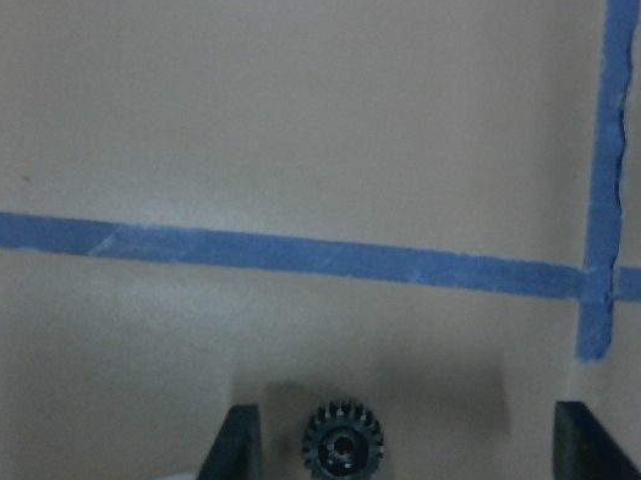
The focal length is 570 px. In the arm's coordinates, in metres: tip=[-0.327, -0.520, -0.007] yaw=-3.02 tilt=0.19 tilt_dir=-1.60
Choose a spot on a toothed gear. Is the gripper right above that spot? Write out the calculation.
Toothed gear: pixel (341, 440)
Going straight down, the gripper lands at: (404, 422)
Gap right in the image ≈ -0.017 m
Gap up in the image ≈ -0.003 m
Image right, in the arm's axes = (cos(yaw), sin(yaw)) = (cos(-3.02), sin(-3.02)) = (-0.993, -0.121)
Image up, in the arm's axes = (-sin(yaw), cos(yaw)) = (0.121, -0.993)
Move = gap right · image right + gap up · image up = -0.017 · (-0.993, -0.121) + (-0.003) · (0.121, -0.993) = (0.017, 0.005) m
Target = tip + move = (-0.327, -0.520) + (0.017, 0.005) = (-0.310, -0.515) m
Distance to move = √(0.017² + 0.005²) = 0.018 m
Lined up (within 0.02 m)? 0.018 < 0.02, so yes
